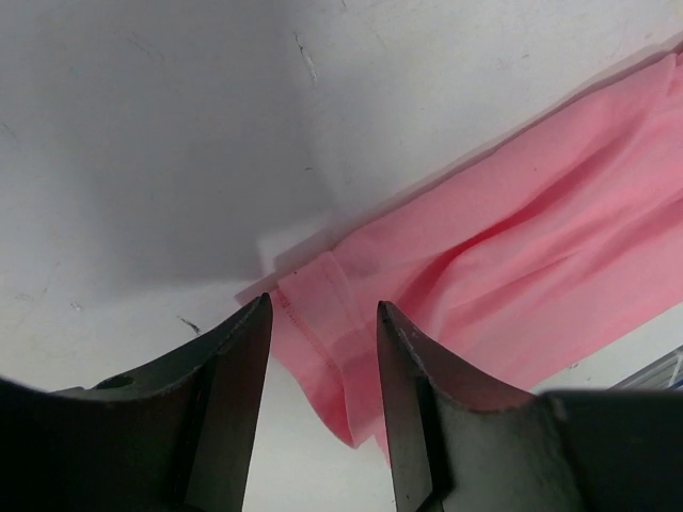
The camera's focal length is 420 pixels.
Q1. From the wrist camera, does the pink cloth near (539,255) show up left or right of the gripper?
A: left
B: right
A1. B

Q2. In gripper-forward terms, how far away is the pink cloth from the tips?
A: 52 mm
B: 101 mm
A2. A

